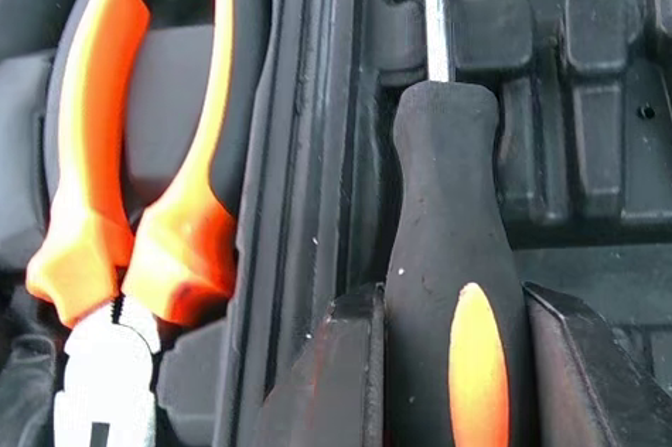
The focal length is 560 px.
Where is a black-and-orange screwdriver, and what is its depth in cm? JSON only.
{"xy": [454, 358], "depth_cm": 7.5}
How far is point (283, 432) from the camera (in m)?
0.062
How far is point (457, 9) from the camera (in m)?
0.119
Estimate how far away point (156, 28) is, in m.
0.145
